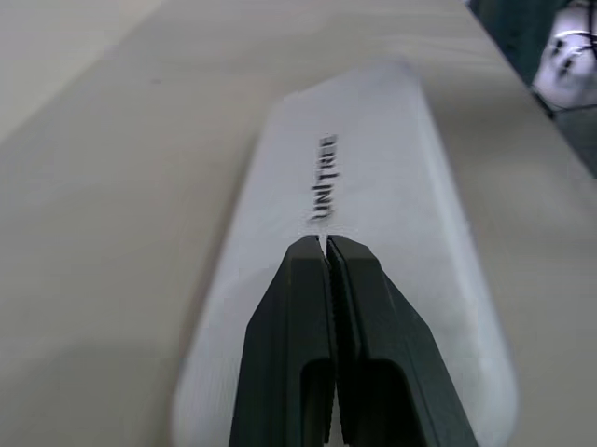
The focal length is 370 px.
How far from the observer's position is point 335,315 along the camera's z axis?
7.4 centimetres

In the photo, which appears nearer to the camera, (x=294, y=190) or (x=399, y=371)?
(x=399, y=371)

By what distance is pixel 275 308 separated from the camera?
0.068m

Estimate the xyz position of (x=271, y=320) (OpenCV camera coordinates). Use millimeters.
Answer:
(-4, 17, 66)

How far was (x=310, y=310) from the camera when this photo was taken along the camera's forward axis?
0.214 ft

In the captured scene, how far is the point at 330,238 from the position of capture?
0.090m

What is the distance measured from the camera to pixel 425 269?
9.9 centimetres

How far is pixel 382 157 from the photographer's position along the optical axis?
0.137 meters

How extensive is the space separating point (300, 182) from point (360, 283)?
7.4 cm

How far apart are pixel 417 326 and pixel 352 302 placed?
0.040ft

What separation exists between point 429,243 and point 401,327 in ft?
0.155

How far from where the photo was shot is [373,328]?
0.209 feet

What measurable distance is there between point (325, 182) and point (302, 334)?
0.264 ft

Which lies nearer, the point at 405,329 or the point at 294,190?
the point at 405,329

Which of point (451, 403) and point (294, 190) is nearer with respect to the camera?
point (451, 403)

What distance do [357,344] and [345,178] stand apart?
8.0 centimetres

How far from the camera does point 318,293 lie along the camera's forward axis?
6.9cm

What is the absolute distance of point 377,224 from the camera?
0.373 ft

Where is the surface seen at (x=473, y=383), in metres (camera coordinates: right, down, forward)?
(0.037, 0.033, 0.077)

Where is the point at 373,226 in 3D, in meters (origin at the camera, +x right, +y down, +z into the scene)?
(0.023, 0.001, 0.113)
